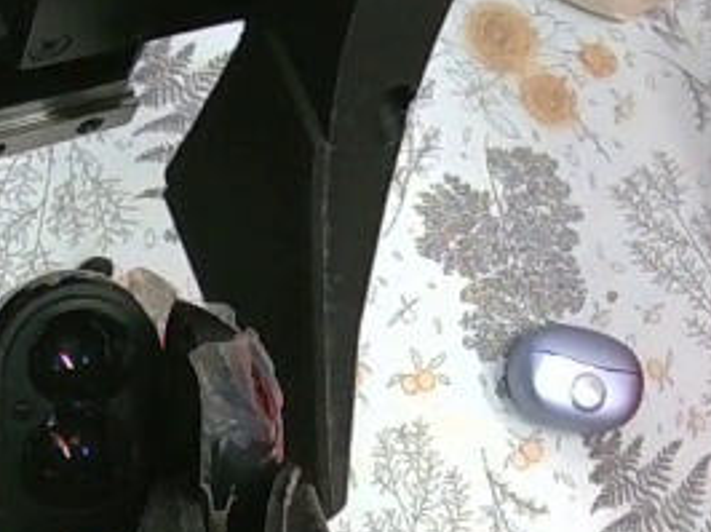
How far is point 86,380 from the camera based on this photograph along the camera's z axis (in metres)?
0.142

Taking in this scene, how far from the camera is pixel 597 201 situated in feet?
1.799

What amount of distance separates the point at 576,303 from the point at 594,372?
50 millimetres

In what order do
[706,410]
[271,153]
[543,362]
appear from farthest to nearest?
[706,410]
[543,362]
[271,153]

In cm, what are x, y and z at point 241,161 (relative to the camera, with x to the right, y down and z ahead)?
(-2.0, -1.8, 18.2)

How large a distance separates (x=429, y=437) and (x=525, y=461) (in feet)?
0.158

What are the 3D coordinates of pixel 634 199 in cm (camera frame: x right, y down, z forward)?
(14.1, -3.3, 55.6)

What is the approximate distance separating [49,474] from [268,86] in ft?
0.227

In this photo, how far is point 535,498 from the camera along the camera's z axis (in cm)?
49.2

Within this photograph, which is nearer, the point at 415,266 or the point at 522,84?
the point at 415,266

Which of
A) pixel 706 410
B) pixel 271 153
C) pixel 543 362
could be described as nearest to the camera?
pixel 271 153

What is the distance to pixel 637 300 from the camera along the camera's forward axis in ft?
1.766

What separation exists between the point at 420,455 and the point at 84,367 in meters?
0.354

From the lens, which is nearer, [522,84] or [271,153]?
[271,153]

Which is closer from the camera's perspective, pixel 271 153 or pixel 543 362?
pixel 271 153

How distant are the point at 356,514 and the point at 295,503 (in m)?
0.348

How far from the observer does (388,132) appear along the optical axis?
16.8 centimetres

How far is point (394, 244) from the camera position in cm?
50.9

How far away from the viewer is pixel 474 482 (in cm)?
48.6

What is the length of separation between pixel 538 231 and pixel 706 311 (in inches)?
3.81

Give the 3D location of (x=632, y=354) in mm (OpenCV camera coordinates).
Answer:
(128, 42, 502)

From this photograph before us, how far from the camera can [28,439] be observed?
14.0 cm

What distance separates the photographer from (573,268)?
1.749 feet
